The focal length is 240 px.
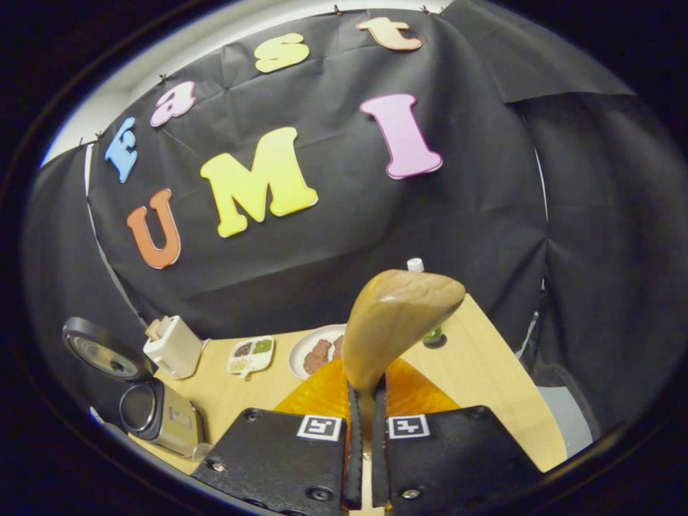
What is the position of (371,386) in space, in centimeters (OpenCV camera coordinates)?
(1.2, 6.9, 9.3)

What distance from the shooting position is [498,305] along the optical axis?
682mm

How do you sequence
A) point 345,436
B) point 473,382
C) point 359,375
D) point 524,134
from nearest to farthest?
point 345,436 → point 359,375 → point 473,382 → point 524,134

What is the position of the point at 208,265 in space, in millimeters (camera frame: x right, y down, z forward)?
(-474, 26, 701)

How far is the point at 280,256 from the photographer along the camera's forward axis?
2.231 ft

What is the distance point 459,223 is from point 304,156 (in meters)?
0.501

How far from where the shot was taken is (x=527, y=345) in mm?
766

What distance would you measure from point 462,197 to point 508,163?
0.724 feet

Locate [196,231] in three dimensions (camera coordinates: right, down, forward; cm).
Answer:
(-51.0, -10.7, 66.6)

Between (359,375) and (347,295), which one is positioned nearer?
(359,375)

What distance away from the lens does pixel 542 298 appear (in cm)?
64.0

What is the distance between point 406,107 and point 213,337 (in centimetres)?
116.7

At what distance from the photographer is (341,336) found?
0.550 m

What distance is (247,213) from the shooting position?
65.8cm

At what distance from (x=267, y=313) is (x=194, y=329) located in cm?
39.0

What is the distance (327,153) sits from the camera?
23.11 inches

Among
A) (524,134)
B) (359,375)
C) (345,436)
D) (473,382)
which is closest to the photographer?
(345,436)

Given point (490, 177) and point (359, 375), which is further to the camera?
point (490, 177)

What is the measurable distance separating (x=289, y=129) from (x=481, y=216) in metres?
0.651

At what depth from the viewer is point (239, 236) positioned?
2.223 feet

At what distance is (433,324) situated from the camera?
72 mm

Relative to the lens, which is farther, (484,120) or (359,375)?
(484,120)

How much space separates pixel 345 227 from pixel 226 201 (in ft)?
1.309
